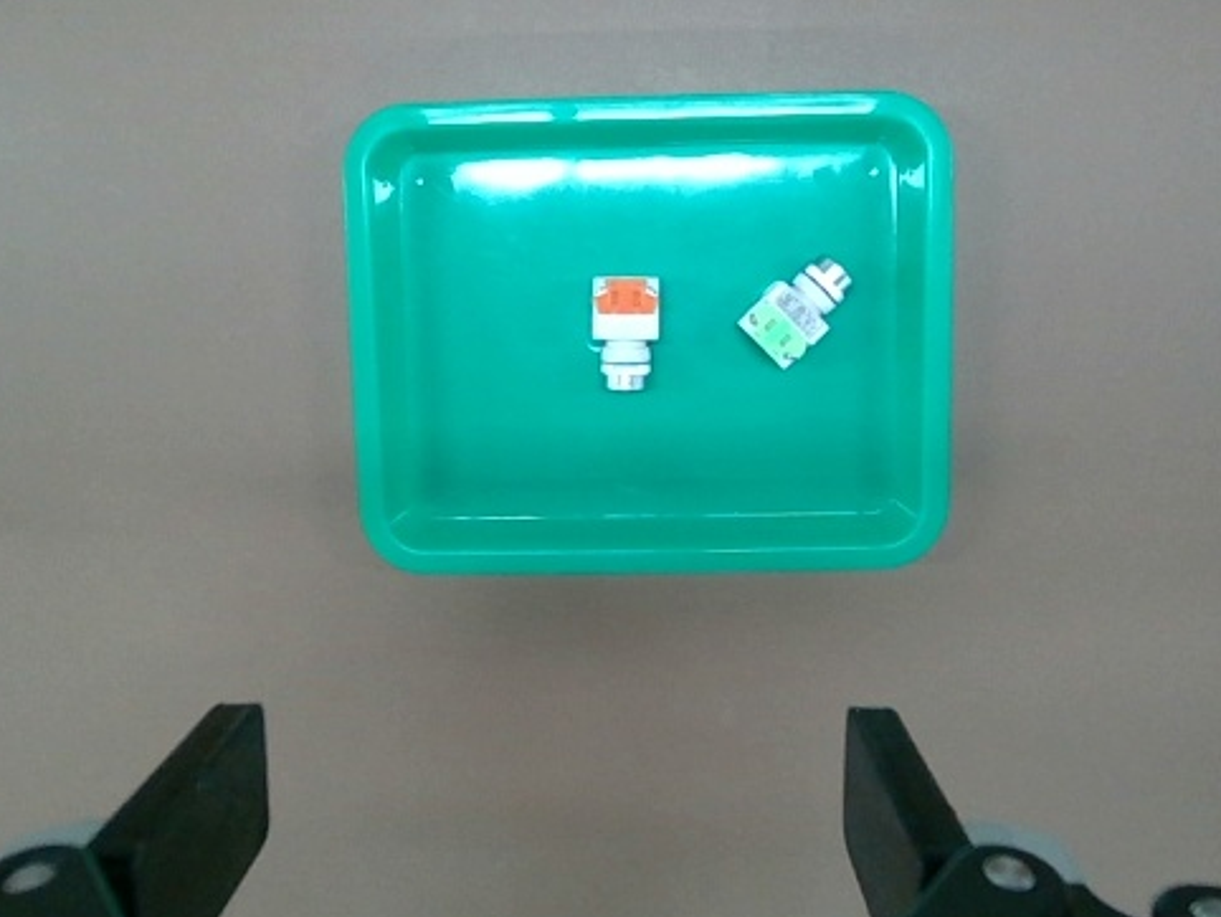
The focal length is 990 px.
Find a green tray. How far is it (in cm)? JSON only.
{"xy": [487, 208], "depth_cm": 56.7}
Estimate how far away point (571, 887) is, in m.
0.609
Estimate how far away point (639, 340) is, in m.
0.544
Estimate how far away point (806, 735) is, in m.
0.594
